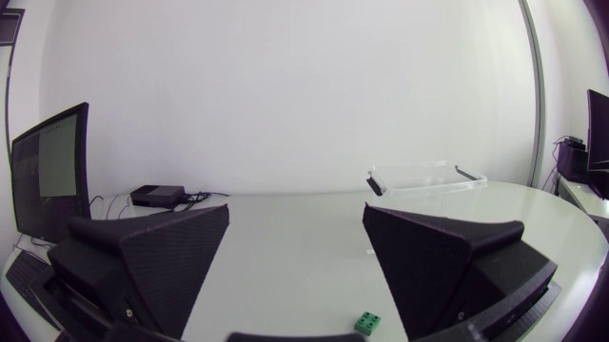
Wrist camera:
quick q: pixel (325, 68) farther from cam than pixel (395, 176)?
Answer:
yes
